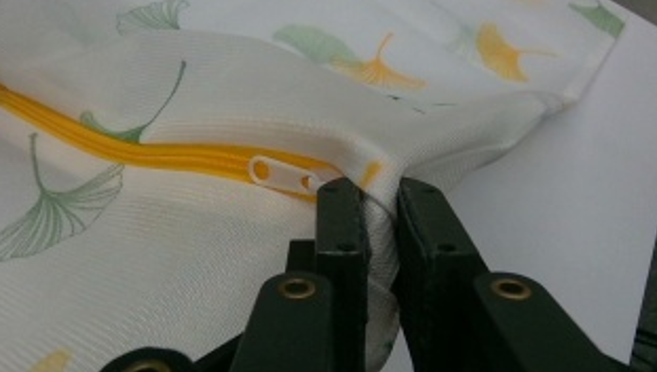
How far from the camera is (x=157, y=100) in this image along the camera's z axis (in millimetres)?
181

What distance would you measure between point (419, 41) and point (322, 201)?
0.221 meters

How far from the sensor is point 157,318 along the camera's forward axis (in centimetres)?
15.5

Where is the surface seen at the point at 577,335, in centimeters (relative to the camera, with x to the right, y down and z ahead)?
(3.2, 1.9, 5.8)

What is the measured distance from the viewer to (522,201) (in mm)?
232

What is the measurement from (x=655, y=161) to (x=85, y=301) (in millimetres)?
309

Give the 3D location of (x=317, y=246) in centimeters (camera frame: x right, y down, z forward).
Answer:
(-0.2, 1.0, 7.8)

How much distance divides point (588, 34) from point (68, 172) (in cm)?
34.4

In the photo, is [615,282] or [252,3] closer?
[615,282]

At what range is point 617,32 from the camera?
1.119 ft

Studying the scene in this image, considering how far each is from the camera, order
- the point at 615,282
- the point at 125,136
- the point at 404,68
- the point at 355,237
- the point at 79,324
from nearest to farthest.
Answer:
the point at 355,237
the point at 79,324
the point at 125,136
the point at 615,282
the point at 404,68

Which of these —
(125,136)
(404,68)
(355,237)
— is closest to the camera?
(355,237)

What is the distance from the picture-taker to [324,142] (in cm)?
12.0

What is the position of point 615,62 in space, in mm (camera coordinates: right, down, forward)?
(204, -88, 321)

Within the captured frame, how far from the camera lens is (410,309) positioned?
83 mm

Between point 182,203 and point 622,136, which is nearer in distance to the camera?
point 182,203

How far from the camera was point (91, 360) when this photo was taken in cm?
15.1

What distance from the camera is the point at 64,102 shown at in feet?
0.642

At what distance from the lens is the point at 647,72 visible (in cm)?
32.2

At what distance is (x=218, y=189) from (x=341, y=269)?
9.5 cm

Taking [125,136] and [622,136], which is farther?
[622,136]

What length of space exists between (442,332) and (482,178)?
172 mm

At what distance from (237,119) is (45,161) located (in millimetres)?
97
